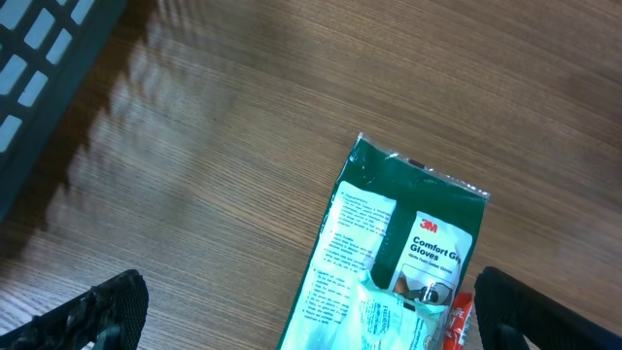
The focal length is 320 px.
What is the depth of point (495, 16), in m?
0.333
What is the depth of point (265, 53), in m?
0.303
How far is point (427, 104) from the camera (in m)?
0.308
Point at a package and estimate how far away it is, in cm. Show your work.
Position in the image: (400, 227)
Edge pixels: (317, 240), (456, 289)
Size in the image = √((456 - 317)² + (289 - 240)²) = 147 px
Physical size ≈ 12.6 cm
Distance = focal length × physical size / size in the image = 320 × 12.6 / 147 = 27.4 cm
